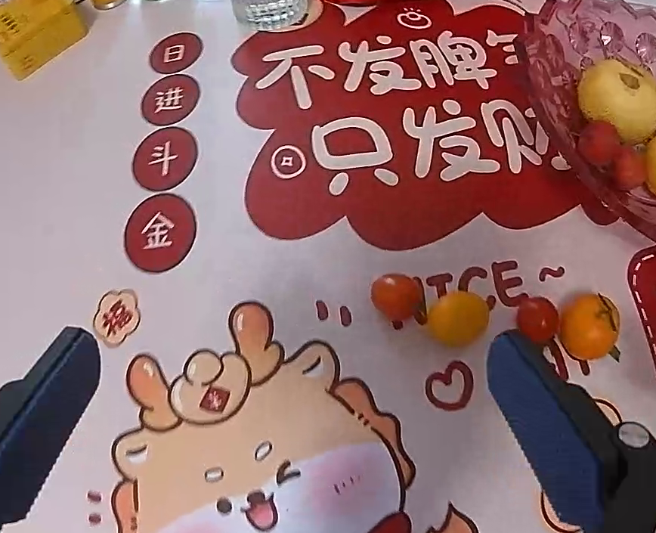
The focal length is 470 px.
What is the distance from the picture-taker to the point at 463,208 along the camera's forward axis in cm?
31.0

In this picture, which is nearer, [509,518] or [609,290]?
[509,518]

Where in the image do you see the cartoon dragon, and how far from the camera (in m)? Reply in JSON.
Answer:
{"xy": [267, 506], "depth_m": 0.233}

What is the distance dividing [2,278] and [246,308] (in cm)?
19.9

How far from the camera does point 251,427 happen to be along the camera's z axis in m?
0.25

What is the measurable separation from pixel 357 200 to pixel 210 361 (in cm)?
14.3

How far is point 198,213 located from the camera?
0.31 metres

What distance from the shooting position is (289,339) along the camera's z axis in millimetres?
275

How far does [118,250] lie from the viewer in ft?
1.00

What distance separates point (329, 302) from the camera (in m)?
0.28

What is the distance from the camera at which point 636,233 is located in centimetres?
29.5

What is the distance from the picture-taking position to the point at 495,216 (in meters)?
0.31

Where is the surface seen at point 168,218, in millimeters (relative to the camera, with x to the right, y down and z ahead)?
(-112, -33, 314)

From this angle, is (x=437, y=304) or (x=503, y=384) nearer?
(x=503, y=384)

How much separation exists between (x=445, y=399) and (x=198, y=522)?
0.513 feet

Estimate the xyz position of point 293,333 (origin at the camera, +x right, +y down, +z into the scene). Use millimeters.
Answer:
(-20, 40, 277)

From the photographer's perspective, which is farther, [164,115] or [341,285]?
[164,115]

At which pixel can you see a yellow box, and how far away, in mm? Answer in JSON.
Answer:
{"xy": [30, 23], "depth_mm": 369}

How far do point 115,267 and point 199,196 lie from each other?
0.08 meters
